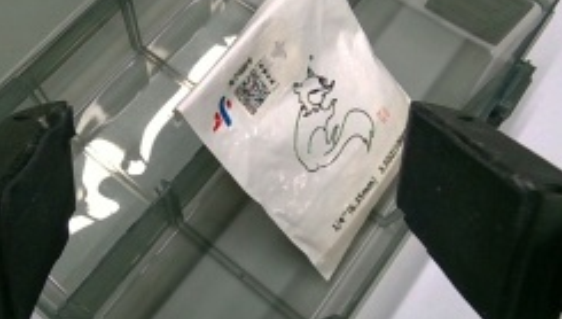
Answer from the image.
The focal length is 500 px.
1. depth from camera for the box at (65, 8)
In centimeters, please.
20.0
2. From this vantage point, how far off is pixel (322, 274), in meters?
0.182
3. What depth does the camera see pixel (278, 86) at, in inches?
6.5
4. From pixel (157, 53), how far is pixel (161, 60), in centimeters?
0.4
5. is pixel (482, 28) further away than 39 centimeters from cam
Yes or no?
no
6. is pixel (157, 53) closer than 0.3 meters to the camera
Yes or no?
yes
